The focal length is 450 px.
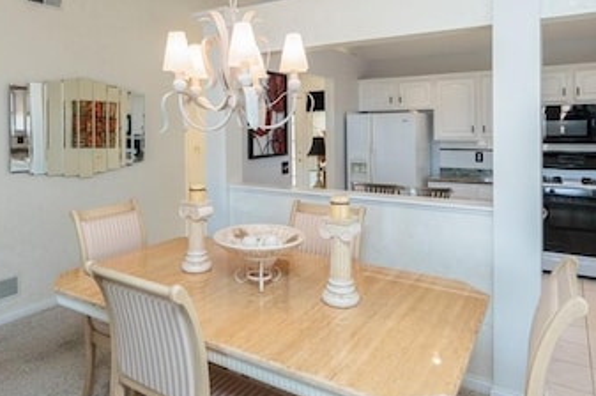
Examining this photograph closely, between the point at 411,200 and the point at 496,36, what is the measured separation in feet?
3.44

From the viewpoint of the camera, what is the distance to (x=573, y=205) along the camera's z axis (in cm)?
452

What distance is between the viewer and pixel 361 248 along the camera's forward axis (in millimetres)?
2950

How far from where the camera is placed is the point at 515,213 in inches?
97.4

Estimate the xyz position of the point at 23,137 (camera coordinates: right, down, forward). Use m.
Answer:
(-2.15, -0.48, 3.28)

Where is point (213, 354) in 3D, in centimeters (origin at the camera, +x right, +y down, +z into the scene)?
(-29, 50, 155)

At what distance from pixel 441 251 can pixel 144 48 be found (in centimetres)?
334

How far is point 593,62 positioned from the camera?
4803mm

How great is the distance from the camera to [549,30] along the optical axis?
4909 mm

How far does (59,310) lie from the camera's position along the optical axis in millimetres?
3618

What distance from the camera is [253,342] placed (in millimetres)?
1551

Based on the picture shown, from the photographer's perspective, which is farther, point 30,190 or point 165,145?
point 165,145

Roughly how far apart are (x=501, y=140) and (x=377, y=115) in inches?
124

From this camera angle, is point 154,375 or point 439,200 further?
point 439,200

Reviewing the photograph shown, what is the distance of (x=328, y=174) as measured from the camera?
5.79 meters

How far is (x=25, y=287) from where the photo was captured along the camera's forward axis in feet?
11.5

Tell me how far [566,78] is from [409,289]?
396 cm

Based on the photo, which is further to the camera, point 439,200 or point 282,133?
point 282,133

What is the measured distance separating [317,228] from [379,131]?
3.13 m

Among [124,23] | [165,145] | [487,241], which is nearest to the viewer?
[487,241]

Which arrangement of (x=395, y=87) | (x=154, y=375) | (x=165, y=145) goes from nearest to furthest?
1. (x=154, y=375)
2. (x=165, y=145)
3. (x=395, y=87)

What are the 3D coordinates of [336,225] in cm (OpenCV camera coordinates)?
(14, 9, 174)

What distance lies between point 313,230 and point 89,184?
230 cm
